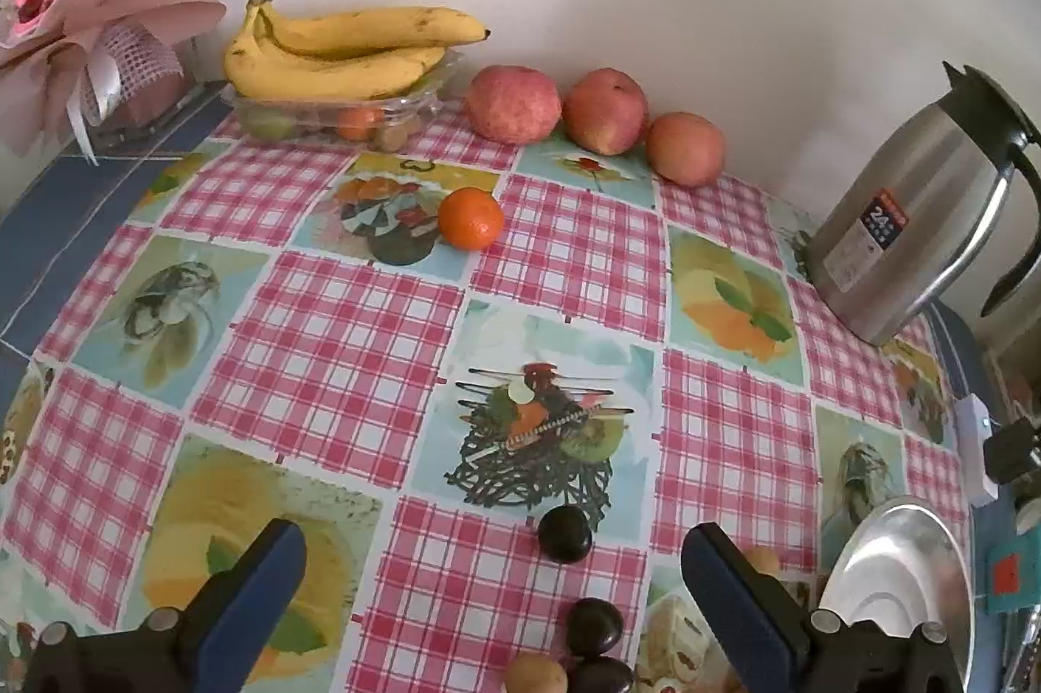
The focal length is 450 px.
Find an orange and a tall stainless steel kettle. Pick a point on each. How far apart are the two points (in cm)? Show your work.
Orange: at (471, 215), depth ≈ 25.0 cm
Tall stainless steel kettle: at (852, 258), depth ≈ 27.7 cm
Offset in the image plane ≈ 31.2 cm
Depth offset = 27.7 - 25.0 = 2.7 cm
Distance = √(offset in the image plane² + depth offset²) = √(31.2² + 2.7²) = 31.3 cm
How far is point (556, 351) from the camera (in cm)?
25.2
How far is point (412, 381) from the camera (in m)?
0.23
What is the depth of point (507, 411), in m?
0.23
